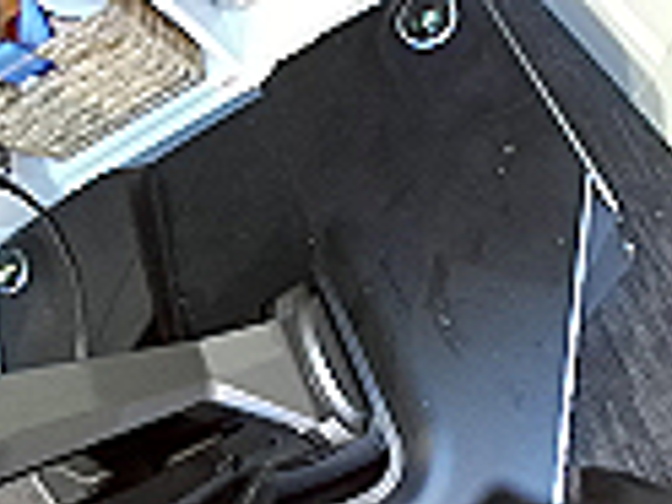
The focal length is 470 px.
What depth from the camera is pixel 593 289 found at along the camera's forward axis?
0.394 meters

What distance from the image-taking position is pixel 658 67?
481 millimetres

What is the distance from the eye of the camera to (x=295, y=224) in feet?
1.608

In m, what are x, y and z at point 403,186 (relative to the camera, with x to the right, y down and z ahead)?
(0.061, -0.058, 0.425)

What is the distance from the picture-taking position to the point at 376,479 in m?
0.380

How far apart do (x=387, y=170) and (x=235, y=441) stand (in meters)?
0.267

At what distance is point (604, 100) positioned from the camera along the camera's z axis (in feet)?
2.103

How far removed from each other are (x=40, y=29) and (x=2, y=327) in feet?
1.499

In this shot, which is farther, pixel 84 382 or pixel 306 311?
pixel 306 311

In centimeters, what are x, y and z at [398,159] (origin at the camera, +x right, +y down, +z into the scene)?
(5.7, -8.4, 43.3)

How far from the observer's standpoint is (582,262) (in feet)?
1.185

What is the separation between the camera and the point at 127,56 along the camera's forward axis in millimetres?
629

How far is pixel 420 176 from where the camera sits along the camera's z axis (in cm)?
42.2

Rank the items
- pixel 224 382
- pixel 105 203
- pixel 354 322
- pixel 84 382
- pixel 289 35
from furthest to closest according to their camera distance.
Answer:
pixel 289 35 > pixel 105 203 > pixel 354 322 > pixel 224 382 > pixel 84 382

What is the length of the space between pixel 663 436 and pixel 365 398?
457 millimetres

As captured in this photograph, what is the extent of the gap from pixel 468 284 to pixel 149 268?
33.9 cm

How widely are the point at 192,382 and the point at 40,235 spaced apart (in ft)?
1.445

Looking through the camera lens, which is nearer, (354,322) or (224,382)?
(224,382)

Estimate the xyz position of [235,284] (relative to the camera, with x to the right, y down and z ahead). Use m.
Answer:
(-0.105, 0.034, 0.498)

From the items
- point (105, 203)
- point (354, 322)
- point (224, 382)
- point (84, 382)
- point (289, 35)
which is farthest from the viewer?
point (289, 35)

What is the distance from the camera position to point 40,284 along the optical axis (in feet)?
1.846

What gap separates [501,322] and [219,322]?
11.01 inches

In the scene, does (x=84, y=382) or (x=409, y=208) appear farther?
(x=409, y=208)
